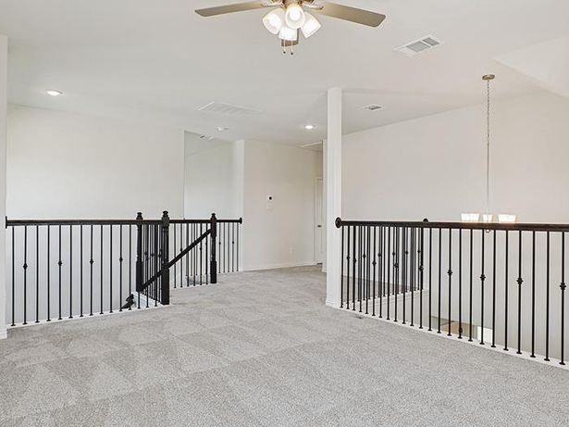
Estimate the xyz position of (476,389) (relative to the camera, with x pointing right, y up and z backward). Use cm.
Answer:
(120, -110, -237)

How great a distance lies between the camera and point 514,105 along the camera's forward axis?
16.9 feet

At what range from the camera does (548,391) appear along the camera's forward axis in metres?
2.31

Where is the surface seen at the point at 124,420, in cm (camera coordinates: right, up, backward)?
(-83, -108, -209)

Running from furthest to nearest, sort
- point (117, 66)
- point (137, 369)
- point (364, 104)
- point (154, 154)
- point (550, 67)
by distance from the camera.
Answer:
point (154, 154) → point (364, 104) → point (117, 66) → point (550, 67) → point (137, 369)

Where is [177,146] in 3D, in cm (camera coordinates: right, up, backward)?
(-197, 123, -739)

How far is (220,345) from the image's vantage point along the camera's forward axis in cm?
327

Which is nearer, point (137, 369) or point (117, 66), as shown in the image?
point (137, 369)

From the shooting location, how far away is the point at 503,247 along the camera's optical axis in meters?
5.23

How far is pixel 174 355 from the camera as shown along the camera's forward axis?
3069 millimetres

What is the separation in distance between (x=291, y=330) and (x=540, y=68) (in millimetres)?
3378

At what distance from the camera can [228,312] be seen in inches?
173

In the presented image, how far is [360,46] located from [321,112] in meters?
2.34

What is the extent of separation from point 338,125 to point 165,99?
96.7 inches

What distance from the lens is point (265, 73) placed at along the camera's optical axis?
4465 mm

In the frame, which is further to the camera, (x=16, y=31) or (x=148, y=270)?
(x=148, y=270)

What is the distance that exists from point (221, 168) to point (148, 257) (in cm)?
363

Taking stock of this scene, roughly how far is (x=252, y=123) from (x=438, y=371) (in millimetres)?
5166

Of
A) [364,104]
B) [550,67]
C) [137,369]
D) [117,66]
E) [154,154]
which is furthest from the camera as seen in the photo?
[154,154]

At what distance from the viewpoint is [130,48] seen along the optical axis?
3838 mm

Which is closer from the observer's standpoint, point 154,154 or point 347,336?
point 347,336

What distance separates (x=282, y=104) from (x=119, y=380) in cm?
414

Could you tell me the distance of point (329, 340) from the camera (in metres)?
3.39
